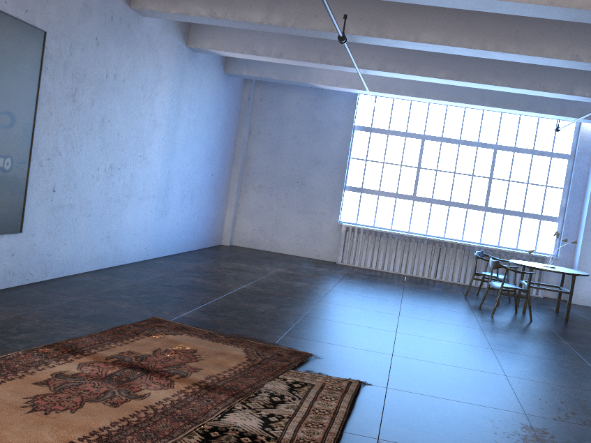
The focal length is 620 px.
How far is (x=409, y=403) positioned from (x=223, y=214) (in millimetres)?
9274

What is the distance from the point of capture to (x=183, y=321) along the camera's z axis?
6.25m

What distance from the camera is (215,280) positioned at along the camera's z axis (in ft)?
29.4

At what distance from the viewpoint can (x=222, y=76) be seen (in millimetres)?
12024

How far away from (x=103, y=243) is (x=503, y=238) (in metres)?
8.18

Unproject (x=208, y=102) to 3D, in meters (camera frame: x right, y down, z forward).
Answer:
(-1.59, -2.20, 11.54)

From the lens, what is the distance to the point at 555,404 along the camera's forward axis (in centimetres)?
510

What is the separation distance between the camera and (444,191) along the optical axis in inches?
512

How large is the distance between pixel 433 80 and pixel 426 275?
4644mm

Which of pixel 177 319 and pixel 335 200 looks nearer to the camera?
pixel 177 319

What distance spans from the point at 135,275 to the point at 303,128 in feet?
20.2

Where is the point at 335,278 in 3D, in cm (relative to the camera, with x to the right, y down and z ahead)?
(71, 100, 1092)

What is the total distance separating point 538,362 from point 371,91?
256 inches

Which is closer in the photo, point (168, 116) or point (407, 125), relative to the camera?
point (168, 116)

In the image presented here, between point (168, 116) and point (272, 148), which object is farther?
point (272, 148)

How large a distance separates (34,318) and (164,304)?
1541 millimetres

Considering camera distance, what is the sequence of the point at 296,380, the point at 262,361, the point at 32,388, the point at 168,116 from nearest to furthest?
1. the point at 32,388
2. the point at 296,380
3. the point at 262,361
4. the point at 168,116

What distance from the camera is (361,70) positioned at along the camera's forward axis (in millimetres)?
9727

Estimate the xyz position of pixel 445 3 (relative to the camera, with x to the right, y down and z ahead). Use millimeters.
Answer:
(1454, -2113, 5939)

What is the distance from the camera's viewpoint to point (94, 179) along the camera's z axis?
8029 mm

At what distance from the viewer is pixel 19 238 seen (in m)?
6.74

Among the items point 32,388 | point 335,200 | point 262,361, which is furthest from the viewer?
point 335,200

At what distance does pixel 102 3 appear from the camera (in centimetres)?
758
